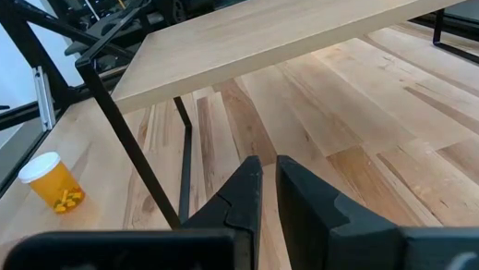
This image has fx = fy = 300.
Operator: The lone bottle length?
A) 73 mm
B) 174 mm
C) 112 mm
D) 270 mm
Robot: A
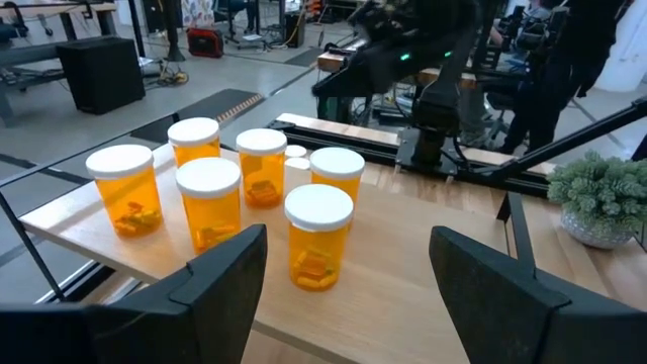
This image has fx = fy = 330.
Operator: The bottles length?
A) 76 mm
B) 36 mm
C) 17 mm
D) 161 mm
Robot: A
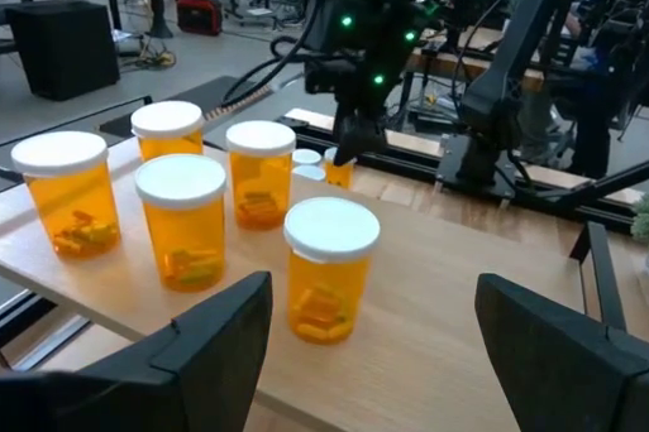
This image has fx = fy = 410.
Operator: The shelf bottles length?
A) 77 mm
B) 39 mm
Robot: A
